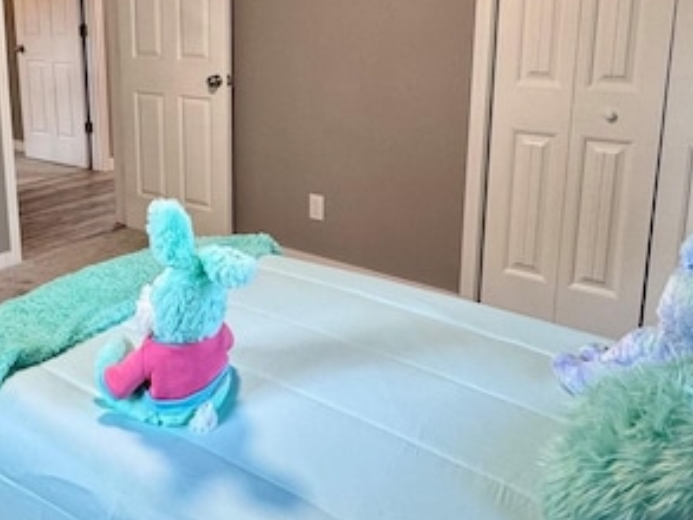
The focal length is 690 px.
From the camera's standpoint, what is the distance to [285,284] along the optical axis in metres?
1.79

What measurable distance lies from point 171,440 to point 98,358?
0.86ft

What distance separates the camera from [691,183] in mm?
2647

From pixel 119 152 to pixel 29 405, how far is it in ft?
9.79

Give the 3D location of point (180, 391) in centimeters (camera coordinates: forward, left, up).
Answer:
(117, 28, -22)

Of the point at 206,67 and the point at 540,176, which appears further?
the point at 206,67

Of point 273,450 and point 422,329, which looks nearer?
point 273,450

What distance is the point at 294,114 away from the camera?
11.0 ft

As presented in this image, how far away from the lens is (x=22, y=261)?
11.3 ft

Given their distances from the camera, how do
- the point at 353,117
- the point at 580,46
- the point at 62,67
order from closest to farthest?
the point at 580,46 → the point at 353,117 → the point at 62,67

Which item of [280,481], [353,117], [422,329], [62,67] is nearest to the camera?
[280,481]

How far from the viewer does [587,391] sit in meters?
1.21

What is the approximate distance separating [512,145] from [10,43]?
458cm

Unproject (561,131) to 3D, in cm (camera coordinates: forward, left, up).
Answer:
(280, -80, 51)

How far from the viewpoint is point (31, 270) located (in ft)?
11.0

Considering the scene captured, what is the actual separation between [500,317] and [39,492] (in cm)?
100

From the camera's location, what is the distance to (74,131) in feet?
17.4

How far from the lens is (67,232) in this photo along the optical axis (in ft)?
12.8

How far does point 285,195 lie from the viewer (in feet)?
11.6

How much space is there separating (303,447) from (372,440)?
0.11 m

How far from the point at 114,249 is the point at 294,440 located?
2800 millimetres

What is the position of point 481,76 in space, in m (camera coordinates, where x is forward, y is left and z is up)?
(2.85, -0.53, 0.75)
